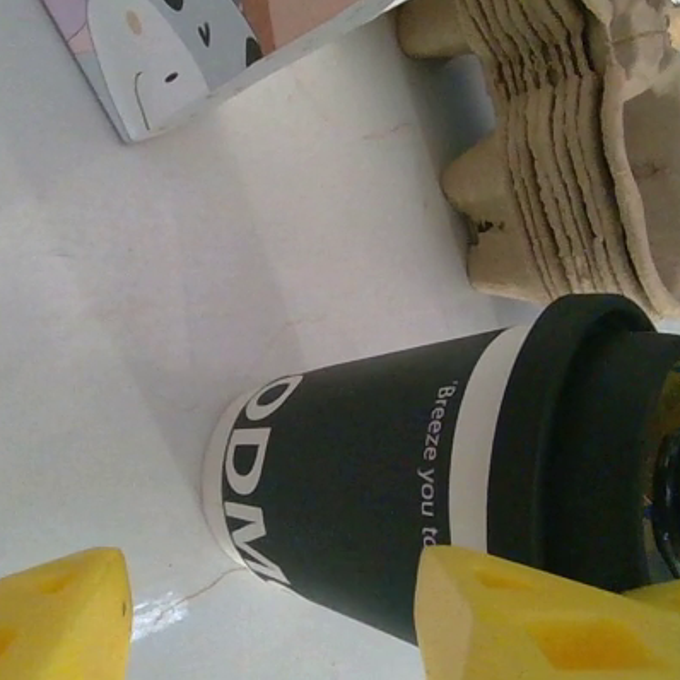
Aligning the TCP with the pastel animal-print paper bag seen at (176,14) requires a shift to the left.
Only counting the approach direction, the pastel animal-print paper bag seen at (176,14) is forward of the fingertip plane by 10.5 cm.
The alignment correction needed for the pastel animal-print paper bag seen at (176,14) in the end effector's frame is 2.2 cm left and 7.1 cm up.
